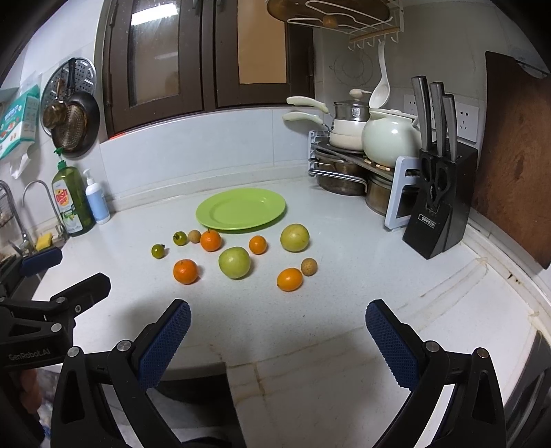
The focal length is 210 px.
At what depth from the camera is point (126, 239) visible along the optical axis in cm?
43.5

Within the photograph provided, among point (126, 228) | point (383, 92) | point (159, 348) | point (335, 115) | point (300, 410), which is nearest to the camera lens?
point (159, 348)

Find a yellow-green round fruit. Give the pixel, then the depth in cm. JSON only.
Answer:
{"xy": [295, 237], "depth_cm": 36.2}

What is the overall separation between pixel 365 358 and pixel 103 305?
0.420 m

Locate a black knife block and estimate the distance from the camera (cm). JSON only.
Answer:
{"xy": [437, 213], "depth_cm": 31.3}

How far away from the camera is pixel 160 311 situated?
272mm

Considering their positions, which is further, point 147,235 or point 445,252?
point 147,235

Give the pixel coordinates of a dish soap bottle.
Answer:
(71, 203)

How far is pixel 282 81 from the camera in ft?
2.028

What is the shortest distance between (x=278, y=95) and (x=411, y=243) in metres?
0.633

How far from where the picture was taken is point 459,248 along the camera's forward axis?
0.369 meters

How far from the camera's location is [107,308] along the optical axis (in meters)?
0.261

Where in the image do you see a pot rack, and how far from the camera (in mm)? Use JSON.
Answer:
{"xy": [358, 162], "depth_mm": 467}

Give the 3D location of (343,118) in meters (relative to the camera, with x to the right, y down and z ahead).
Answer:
(0.186, -0.340, 0.518)

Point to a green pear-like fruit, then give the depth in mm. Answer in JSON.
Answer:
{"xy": [234, 262], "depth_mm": 310}

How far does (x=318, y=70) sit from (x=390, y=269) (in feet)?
2.299

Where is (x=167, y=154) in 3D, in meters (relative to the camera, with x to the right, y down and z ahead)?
(-0.351, -0.261, 0.571)

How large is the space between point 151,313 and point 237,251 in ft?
0.560

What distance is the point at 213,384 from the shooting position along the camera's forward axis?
0.679ft

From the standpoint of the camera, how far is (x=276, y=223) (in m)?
0.473

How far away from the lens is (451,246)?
365 millimetres

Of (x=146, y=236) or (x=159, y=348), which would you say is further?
(x=146, y=236)

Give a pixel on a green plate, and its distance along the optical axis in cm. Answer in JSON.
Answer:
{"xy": [240, 209], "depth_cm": 52.6}
